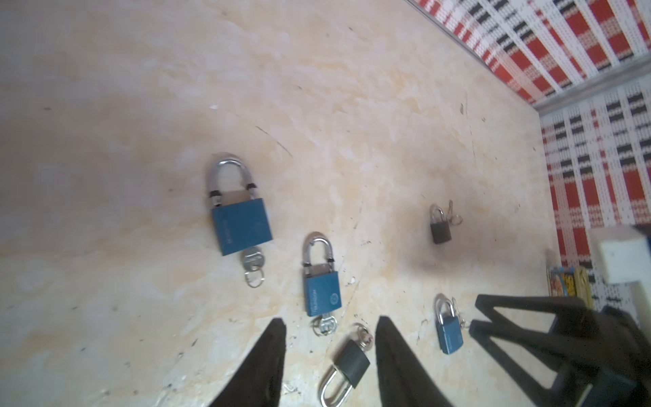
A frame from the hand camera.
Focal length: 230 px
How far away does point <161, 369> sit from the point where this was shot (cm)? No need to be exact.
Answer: 17 cm.
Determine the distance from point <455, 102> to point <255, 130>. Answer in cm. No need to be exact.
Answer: 39 cm.
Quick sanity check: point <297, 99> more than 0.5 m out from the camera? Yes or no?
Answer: No.
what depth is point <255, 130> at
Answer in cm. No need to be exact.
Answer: 24 cm.
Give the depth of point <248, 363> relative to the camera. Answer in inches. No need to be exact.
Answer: 3 in.
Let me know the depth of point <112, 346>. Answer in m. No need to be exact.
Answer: 0.16 m.
